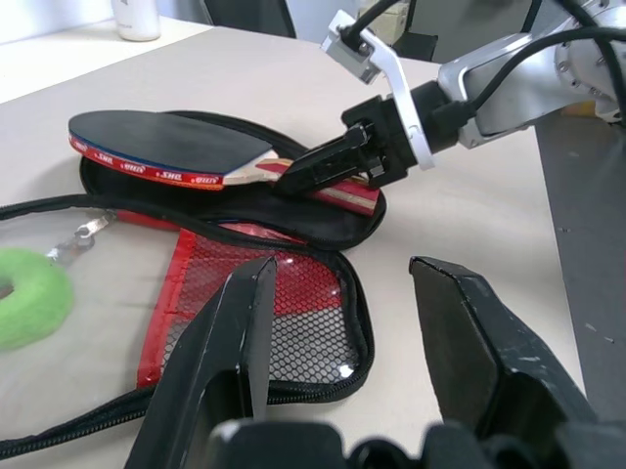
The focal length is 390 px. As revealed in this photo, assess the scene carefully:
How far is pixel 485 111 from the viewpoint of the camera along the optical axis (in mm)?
252

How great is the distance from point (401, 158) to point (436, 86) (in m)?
0.053

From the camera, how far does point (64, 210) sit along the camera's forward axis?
0.280m

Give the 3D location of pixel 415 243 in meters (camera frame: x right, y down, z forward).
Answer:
(0.077, 0.006, 0.293)

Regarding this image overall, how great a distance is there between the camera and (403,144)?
260 millimetres

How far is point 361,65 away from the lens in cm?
25.9

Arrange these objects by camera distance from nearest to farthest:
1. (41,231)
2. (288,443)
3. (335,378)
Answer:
(288,443) → (335,378) → (41,231)

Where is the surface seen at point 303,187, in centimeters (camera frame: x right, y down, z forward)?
(-0.7, -3.8, 29.8)

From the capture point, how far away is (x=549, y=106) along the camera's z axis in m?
0.239

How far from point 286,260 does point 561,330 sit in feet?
0.599

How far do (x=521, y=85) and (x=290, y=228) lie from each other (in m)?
0.175

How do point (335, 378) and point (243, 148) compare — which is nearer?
point (335, 378)

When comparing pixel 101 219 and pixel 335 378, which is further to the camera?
pixel 101 219

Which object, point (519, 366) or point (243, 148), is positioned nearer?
point (519, 366)

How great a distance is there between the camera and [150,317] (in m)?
0.222

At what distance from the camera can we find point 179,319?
214mm

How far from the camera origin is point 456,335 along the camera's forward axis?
0.250 feet

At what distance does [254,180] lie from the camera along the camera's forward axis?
0.295 meters

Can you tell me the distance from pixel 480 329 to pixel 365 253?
0.694ft

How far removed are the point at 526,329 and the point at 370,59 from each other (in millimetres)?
225

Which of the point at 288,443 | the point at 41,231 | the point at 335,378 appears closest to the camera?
the point at 288,443

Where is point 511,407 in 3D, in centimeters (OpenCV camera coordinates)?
(3.3, 2.9, 6.4)

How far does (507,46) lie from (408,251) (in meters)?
0.147
